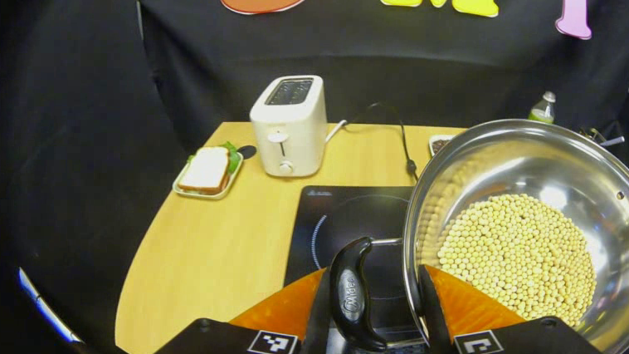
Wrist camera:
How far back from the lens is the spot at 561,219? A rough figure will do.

16cm

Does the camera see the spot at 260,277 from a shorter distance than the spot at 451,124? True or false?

True

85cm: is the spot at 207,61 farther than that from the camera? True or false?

False

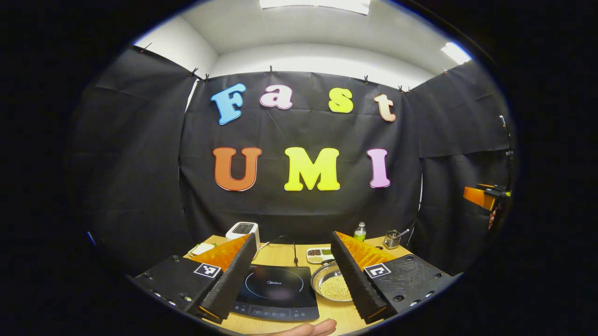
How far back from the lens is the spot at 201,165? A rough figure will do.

81cm

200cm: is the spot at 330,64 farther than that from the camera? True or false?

False

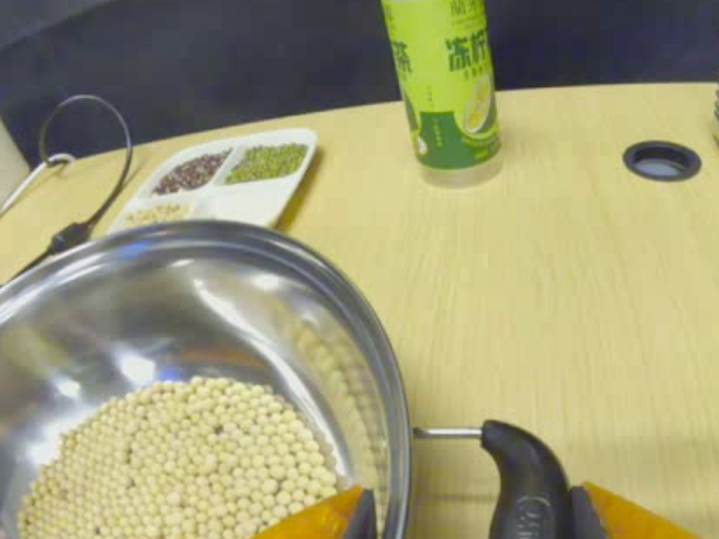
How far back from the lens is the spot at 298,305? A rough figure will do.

22cm

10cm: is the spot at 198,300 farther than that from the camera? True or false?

True

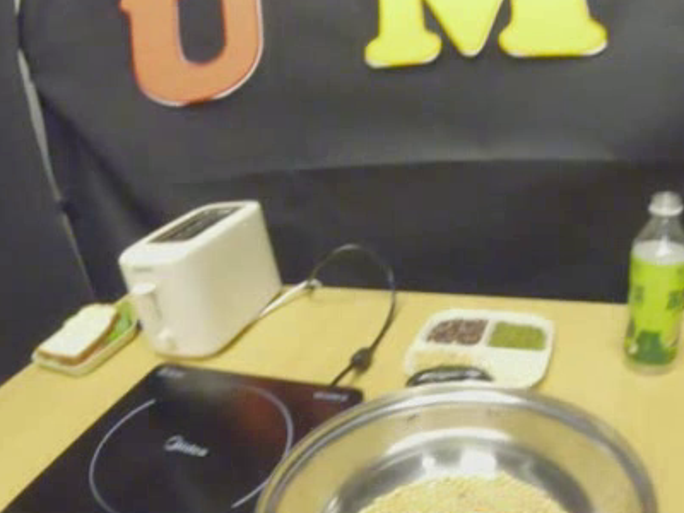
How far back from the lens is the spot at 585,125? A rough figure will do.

74cm

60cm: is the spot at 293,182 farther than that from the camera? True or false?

True

